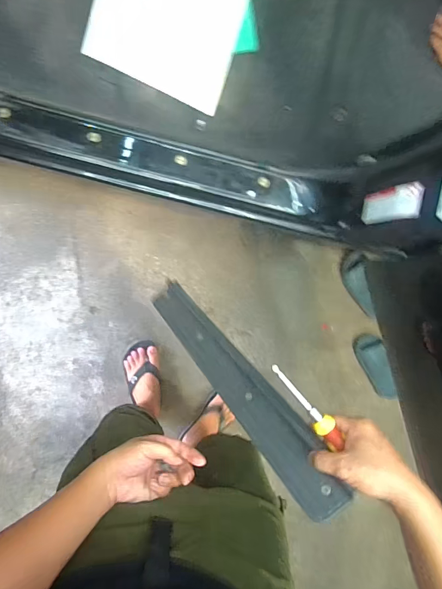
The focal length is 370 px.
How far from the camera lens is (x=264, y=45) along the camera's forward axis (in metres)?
0.84

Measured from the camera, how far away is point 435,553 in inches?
15.48

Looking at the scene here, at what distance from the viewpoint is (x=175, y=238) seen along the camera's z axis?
1.26 metres

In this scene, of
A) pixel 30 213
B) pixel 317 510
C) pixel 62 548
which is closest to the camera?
pixel 62 548

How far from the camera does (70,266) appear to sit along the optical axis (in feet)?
3.92

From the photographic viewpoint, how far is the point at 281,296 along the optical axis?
4.555 ft

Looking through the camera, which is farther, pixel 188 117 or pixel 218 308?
pixel 218 308

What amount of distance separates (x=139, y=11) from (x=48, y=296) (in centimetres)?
83.0

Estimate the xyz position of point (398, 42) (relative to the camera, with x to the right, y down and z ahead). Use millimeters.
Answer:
(355, -512, 842)

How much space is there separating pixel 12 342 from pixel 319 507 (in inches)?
42.27

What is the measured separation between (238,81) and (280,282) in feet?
2.33

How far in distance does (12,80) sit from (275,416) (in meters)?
0.81

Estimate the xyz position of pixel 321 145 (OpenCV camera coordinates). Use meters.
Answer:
(0.214, -0.322, 0.865)

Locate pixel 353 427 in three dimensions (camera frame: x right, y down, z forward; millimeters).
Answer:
(169, 174, 493)

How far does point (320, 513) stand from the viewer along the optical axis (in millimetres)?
482

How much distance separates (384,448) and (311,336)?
94.2cm

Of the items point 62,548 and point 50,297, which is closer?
point 62,548

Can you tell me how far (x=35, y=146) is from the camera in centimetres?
80.4

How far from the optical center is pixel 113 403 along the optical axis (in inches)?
48.14

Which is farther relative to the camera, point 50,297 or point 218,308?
point 218,308

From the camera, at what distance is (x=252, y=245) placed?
4.422ft

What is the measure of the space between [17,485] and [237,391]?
100.6 cm

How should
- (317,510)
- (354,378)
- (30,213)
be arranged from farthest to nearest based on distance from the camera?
(354,378) → (30,213) → (317,510)
